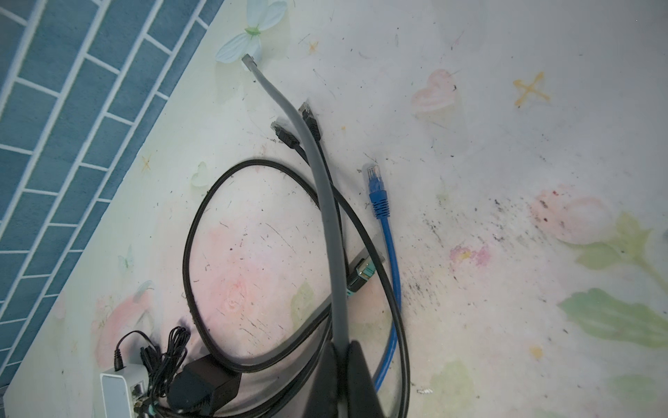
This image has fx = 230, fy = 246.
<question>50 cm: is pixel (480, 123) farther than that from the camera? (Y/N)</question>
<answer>N</answer>
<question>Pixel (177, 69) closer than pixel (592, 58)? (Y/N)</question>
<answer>N</answer>
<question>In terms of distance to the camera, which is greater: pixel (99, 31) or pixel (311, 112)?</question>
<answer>Pixel (99, 31) lies farther out.</answer>
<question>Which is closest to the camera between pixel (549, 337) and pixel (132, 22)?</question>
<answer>Pixel (549, 337), it seems.</answer>
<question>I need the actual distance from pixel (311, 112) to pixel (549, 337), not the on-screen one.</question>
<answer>That's roughly 26.5 cm.</answer>
